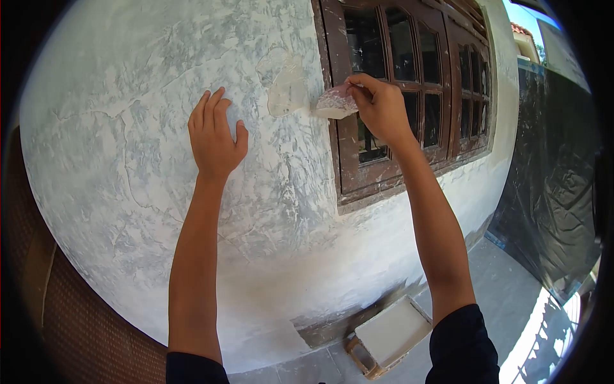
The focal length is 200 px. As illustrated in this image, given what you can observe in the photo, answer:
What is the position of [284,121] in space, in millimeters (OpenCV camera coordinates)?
(-42, -142, 349)

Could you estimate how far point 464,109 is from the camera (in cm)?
56.5

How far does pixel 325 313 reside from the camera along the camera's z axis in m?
0.780

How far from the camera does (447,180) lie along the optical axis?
639 mm

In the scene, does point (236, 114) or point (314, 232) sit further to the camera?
point (314, 232)

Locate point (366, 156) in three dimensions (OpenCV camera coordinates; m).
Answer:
(0.162, -0.108, 0.507)

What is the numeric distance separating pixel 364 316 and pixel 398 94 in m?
1.179

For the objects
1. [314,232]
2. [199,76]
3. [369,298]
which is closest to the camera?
[199,76]

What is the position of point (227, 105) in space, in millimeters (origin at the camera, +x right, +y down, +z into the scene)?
(-123, -142, 262)

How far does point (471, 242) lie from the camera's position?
1370 mm

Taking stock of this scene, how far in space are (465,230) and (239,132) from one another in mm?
1504

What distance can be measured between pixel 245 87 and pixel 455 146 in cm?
79.2

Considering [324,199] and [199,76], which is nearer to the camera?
[199,76]

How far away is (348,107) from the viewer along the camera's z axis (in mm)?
332

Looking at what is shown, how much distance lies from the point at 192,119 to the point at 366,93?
0.281 metres

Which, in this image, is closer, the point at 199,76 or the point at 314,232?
the point at 199,76

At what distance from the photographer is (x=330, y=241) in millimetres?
535

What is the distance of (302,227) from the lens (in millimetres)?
477

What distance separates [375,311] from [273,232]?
103.7 centimetres

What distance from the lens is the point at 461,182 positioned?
0.698 m

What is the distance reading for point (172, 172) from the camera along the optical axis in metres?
0.308

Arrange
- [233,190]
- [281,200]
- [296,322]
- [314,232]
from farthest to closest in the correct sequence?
[296,322], [314,232], [281,200], [233,190]

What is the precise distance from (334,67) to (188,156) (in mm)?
351
